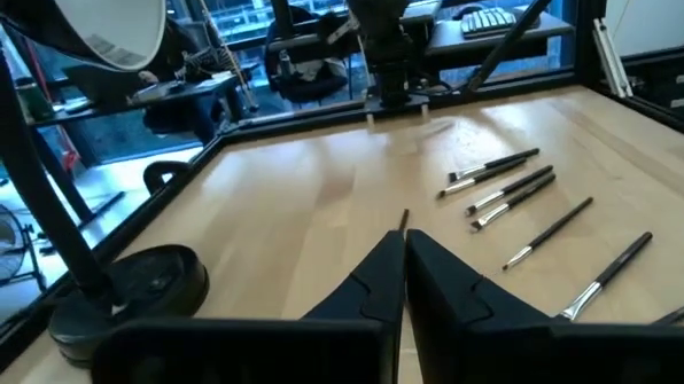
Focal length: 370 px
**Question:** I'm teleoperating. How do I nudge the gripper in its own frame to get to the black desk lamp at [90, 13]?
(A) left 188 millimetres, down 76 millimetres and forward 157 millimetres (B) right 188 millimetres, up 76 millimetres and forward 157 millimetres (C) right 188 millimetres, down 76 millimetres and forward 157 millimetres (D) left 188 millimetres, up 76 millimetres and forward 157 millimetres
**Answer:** (D) left 188 millimetres, up 76 millimetres and forward 157 millimetres

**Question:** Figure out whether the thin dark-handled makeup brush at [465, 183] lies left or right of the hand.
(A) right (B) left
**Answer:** (A) right

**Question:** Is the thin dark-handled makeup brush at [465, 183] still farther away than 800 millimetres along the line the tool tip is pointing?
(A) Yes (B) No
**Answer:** (B) No

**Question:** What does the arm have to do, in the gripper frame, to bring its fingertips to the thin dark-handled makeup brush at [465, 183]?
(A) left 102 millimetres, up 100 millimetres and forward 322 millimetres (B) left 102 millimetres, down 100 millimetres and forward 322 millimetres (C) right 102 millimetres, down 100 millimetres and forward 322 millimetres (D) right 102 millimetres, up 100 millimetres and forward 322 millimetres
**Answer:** (C) right 102 millimetres, down 100 millimetres and forward 322 millimetres

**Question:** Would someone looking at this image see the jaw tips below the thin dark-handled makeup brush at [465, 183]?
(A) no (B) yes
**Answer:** (B) yes

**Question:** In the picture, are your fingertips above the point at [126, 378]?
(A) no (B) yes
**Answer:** (B) yes

